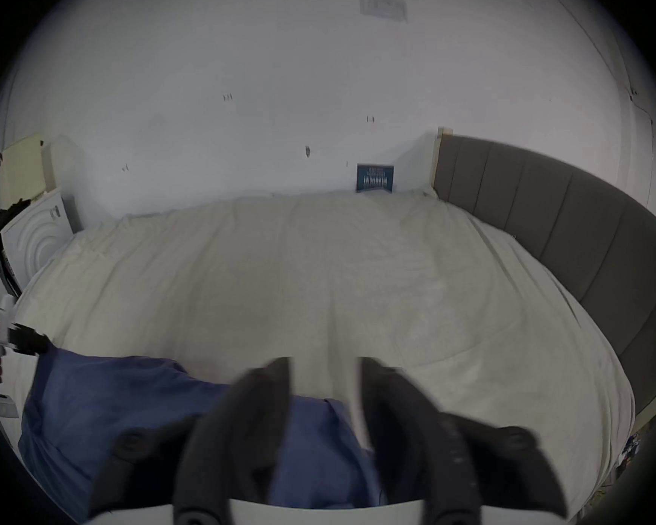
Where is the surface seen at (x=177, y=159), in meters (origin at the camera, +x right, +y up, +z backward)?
(-0.708, 0.490, -0.771)

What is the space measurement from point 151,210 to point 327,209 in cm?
96.7

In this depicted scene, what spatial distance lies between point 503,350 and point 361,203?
63.2cm

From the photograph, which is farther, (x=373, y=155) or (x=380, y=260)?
(x=373, y=155)

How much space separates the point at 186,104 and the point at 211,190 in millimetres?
450

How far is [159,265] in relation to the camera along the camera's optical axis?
405 mm

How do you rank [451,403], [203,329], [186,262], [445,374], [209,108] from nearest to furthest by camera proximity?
[451,403]
[445,374]
[203,329]
[186,262]
[209,108]

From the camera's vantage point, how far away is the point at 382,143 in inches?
34.00

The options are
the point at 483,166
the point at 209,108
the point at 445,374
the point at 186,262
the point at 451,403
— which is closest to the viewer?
the point at 451,403

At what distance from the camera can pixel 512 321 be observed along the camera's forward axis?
0.266 meters

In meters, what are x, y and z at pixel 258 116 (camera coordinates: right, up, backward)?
(-0.295, 0.623, -0.743)

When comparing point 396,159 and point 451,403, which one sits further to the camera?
point 396,159

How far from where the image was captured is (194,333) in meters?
0.267

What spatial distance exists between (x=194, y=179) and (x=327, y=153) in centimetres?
63.9

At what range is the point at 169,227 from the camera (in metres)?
0.607

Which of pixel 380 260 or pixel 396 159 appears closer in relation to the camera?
pixel 380 260

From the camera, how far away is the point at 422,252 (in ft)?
1.450

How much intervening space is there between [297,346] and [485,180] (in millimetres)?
731

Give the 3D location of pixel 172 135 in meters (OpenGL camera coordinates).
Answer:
(-0.718, 0.593, -0.706)

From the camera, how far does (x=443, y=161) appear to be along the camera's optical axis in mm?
774

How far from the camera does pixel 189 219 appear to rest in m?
0.653

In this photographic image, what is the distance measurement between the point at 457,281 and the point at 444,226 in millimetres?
260

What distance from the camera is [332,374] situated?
0.231 metres
